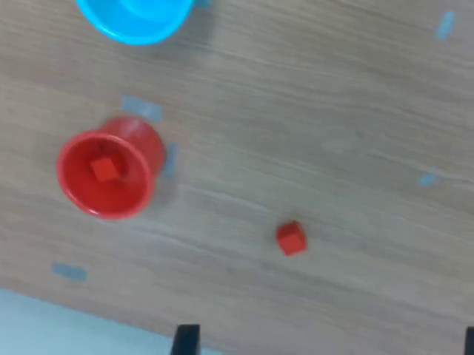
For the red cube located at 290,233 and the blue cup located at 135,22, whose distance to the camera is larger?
red cube
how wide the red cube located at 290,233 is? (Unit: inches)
1.3
